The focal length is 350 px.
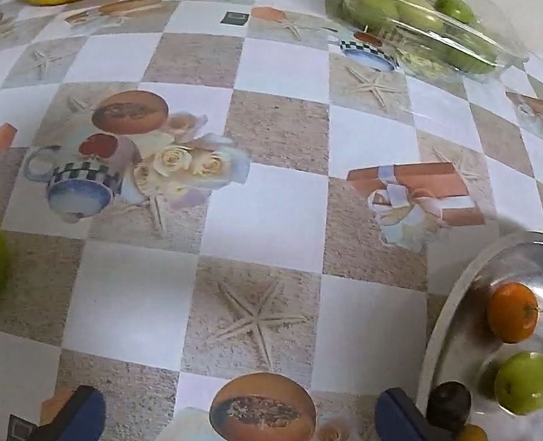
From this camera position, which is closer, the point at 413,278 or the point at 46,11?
the point at 413,278

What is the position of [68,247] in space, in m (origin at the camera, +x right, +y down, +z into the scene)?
(-0.115, 0.012, 0.176)

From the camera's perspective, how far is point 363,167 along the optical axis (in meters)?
0.22

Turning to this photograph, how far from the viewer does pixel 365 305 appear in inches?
7.27

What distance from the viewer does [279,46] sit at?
0.859 ft

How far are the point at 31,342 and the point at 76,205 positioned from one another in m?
0.08

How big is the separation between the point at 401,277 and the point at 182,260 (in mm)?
124

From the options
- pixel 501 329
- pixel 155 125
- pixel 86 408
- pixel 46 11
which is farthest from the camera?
pixel 46 11

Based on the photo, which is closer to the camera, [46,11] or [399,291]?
[399,291]

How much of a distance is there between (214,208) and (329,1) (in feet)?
0.88

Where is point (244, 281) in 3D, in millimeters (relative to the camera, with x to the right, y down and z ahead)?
(-14, 31, 182)

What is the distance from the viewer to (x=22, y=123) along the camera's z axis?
0.21 m

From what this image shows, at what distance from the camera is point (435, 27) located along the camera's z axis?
10.36 inches

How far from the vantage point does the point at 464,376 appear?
17.5 cm

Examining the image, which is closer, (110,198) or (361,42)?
(110,198)

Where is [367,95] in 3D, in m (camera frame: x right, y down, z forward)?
(0.073, -0.097, 0.251)

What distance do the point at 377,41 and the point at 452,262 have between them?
20.9cm

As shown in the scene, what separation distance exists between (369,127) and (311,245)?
102mm

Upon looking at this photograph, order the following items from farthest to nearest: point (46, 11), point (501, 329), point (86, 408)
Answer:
point (46, 11) > point (501, 329) > point (86, 408)

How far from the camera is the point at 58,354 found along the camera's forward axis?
5.94 inches

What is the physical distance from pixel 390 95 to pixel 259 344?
208 millimetres

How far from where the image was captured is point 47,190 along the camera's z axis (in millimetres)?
189

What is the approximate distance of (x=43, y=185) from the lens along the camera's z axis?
19.0 centimetres
